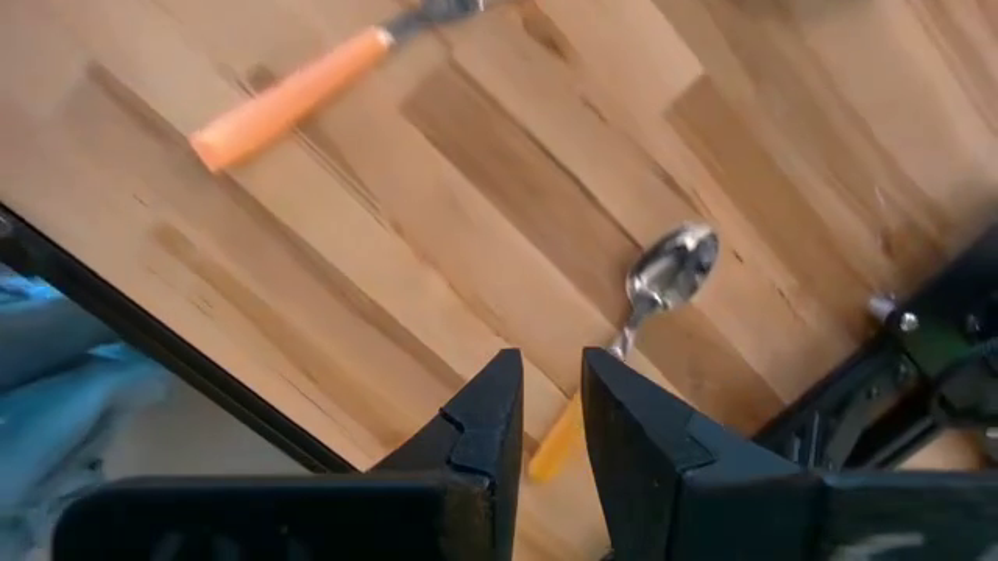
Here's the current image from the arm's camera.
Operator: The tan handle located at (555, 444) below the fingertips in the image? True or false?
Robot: True.
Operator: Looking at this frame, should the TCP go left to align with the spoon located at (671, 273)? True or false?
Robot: False.
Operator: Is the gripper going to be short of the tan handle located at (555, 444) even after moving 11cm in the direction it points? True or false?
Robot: True.
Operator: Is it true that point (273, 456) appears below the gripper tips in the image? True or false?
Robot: True.
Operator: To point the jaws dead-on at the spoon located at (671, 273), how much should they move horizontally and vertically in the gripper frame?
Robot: Right: 8.4cm, then down: 4.3cm.
